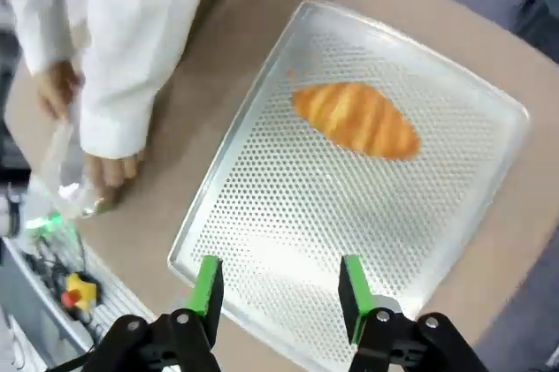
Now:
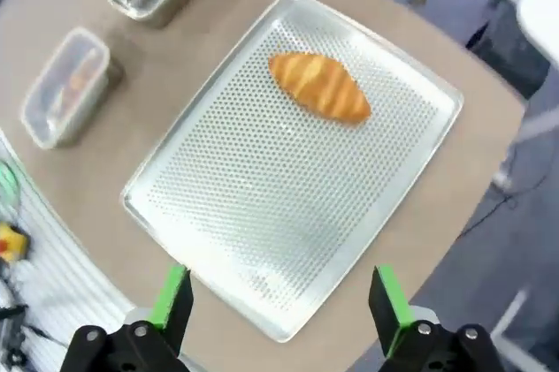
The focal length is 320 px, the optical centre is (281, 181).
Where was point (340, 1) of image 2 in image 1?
[365, 3]
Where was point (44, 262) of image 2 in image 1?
[115, 305]
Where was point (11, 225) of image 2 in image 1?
[80, 274]
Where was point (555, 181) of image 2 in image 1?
out of view
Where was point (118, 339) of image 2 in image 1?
on the gripper
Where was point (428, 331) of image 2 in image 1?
on the gripper
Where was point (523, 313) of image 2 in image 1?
out of view
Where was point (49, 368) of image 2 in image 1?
out of view
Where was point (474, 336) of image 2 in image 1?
on the gripper
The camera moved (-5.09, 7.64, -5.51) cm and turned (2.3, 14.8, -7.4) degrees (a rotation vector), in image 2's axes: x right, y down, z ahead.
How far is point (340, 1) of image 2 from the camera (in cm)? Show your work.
In image 1: (365, 3)
Lens distortion: too large to triangulate
Depth by eye ≈ 42.9 cm
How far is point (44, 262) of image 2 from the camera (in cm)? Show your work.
In image 1: (115, 305)
Lens distortion: too large to triangulate
Depth by eye ≈ 59.6 cm
